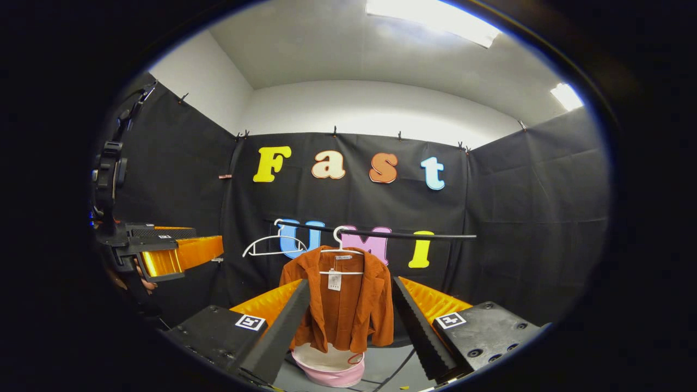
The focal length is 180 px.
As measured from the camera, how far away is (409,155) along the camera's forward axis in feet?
4.008

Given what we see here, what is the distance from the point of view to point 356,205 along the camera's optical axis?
113.8cm

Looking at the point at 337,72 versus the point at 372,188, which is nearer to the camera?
the point at 372,188

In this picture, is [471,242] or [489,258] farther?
[471,242]

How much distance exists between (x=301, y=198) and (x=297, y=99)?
1498 millimetres

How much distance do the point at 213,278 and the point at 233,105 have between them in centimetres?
198.7

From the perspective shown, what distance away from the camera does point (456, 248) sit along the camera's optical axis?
41.78 inches

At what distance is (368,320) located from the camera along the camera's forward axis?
0.521m

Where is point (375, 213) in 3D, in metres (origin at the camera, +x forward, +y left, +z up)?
(1.126, -0.172, -0.097)

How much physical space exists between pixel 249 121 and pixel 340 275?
204.3 cm

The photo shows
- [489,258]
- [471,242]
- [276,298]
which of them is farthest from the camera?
[471,242]

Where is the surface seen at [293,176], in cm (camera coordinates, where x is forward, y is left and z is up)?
(115.1, 39.3, 18.9)

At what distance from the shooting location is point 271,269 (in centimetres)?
105.8

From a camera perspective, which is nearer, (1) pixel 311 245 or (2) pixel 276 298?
(2) pixel 276 298

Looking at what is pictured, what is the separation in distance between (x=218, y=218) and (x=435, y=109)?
105.17 inches

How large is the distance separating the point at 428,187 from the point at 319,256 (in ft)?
3.179

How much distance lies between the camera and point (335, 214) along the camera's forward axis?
1124mm

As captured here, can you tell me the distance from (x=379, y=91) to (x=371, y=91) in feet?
0.349

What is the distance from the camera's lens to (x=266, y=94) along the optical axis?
168.4 centimetres

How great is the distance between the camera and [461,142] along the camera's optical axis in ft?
4.232

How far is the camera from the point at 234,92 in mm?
1277

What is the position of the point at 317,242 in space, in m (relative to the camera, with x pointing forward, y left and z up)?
(1.086, 0.212, -0.304)

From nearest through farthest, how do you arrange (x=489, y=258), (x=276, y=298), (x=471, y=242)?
(x=276, y=298) → (x=489, y=258) → (x=471, y=242)
